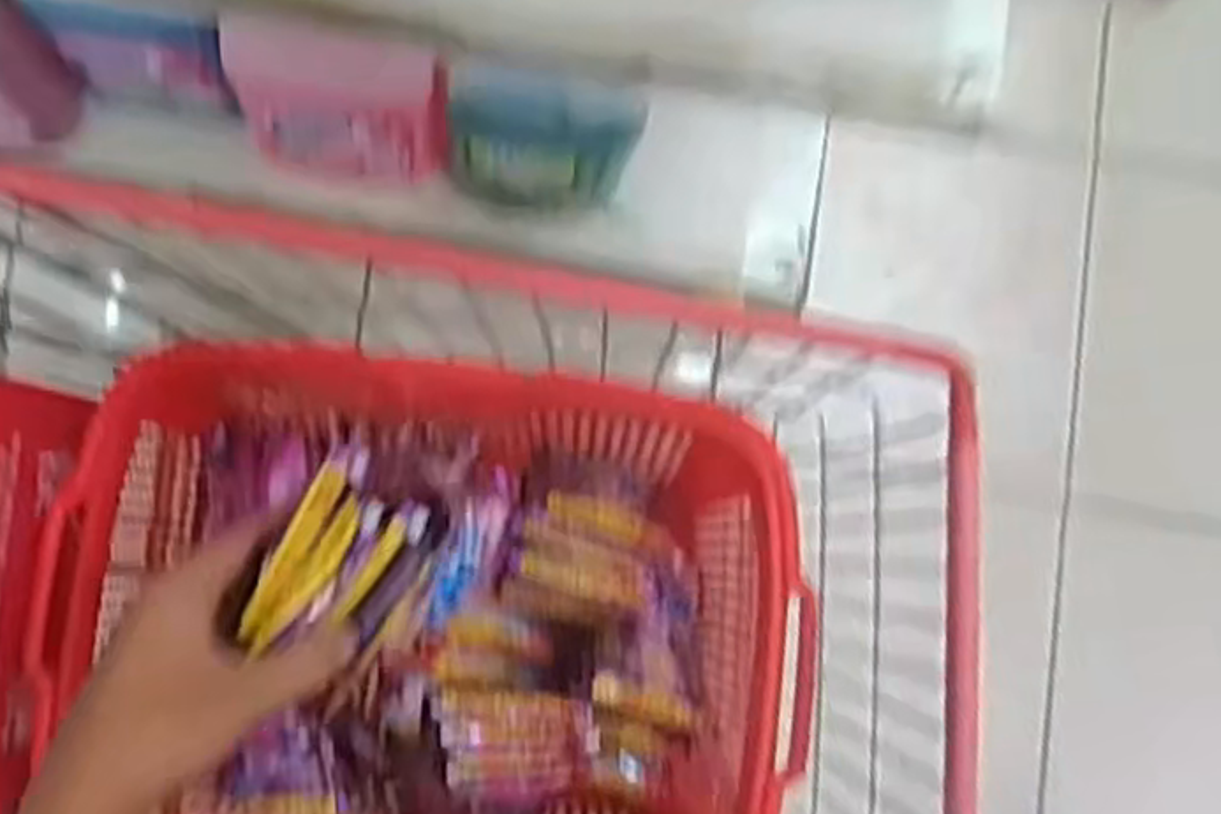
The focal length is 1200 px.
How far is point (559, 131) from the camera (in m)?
1.03
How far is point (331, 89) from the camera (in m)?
1.02
